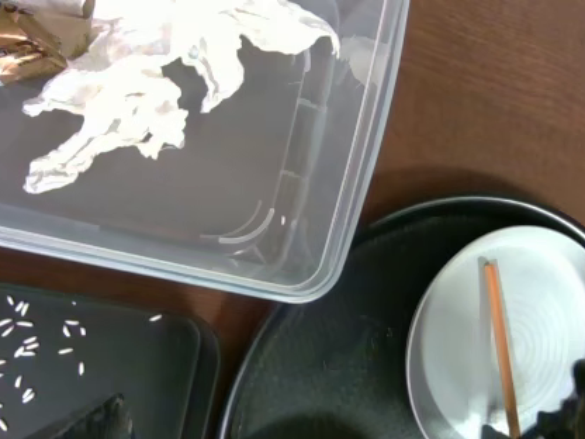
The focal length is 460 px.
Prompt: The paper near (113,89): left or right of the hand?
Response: Confirmed: left.

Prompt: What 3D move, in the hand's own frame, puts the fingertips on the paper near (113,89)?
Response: It's 12.2 cm to the left, 4.7 cm up and 16.9 cm forward.

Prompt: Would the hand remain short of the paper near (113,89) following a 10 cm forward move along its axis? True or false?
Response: True.

